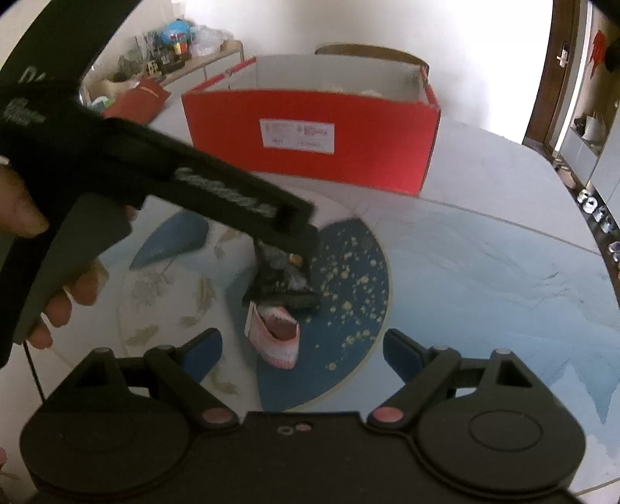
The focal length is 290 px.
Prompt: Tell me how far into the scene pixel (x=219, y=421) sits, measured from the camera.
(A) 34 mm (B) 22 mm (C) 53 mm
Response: (C) 53 mm

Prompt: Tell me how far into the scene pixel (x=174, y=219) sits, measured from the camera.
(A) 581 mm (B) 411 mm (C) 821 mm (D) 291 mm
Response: (D) 291 mm

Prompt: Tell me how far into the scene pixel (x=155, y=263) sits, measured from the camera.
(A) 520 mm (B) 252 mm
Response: (B) 252 mm

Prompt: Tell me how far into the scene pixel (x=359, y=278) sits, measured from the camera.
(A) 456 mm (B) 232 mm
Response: (B) 232 mm

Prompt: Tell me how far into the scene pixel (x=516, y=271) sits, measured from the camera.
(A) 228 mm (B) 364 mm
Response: (A) 228 mm

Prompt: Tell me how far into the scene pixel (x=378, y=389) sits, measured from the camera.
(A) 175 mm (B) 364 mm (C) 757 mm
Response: (A) 175 mm

